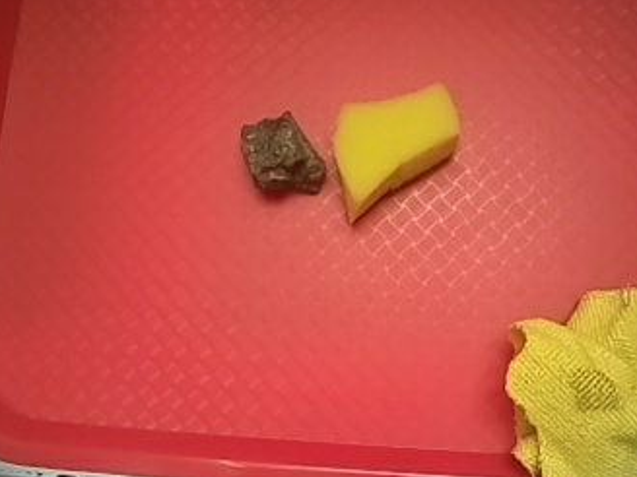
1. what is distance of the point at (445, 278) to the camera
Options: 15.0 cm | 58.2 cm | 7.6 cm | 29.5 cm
29.5 cm
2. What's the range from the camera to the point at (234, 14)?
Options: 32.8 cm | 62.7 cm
32.8 cm
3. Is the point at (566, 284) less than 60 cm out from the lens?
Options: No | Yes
Yes
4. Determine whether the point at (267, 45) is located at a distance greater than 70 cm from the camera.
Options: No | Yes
No
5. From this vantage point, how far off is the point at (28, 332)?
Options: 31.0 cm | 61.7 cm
31.0 cm
